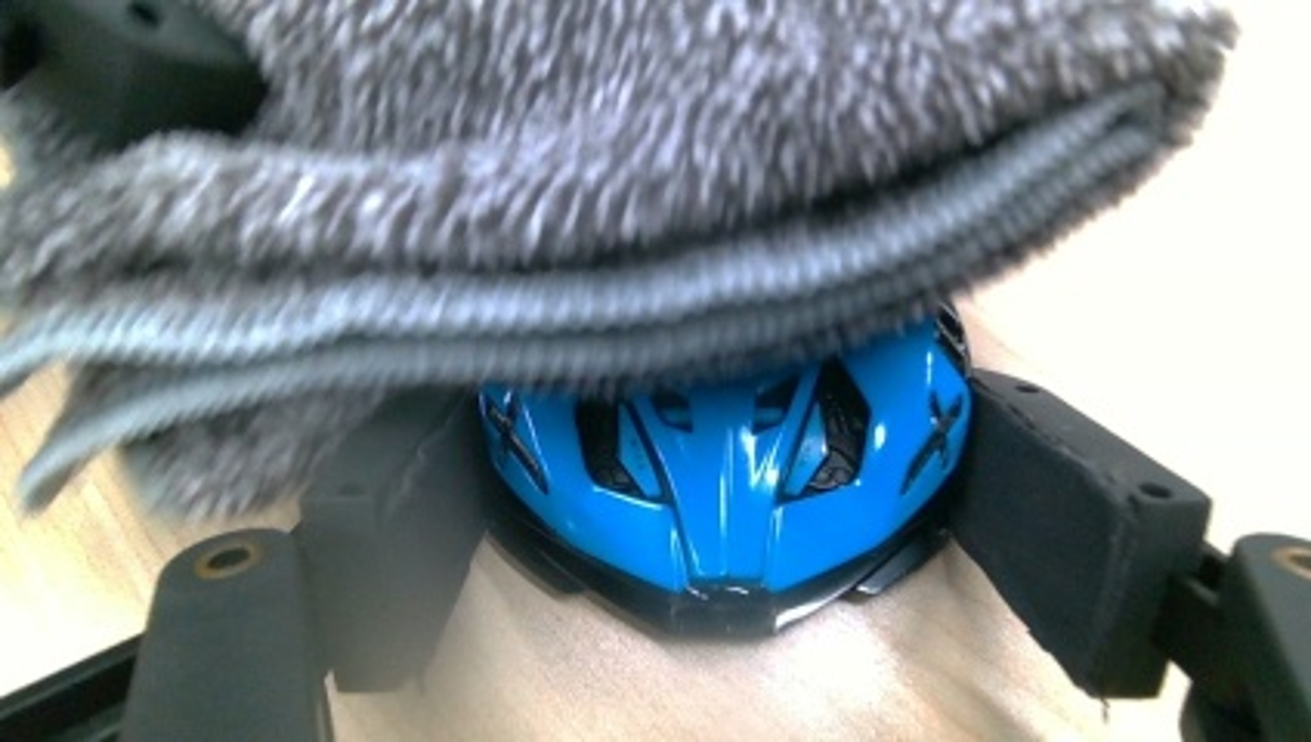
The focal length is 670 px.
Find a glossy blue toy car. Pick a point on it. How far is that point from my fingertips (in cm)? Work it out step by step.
Where the fingertips would meet: pixel (707, 409), depth ≈ 11.2 cm
Glossy blue toy car: pixel (721, 502), depth ≈ 8.5 cm
Forward = object depth - fingertip depth = 8.5 - 11.2 = -2.7 cm
Right of the fingertips ≈ 0.0 cm
Down from the fingertips ≈ 1.0 cm
Distance = √(forward² + right² + down²) = √((-2.7)² + 0.0² + 1.0²) = 2.9 cm
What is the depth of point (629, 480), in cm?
8.7
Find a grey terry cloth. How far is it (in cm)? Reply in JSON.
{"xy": [570, 193], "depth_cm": 5.5}
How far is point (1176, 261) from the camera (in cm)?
12.8
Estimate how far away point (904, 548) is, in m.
0.09
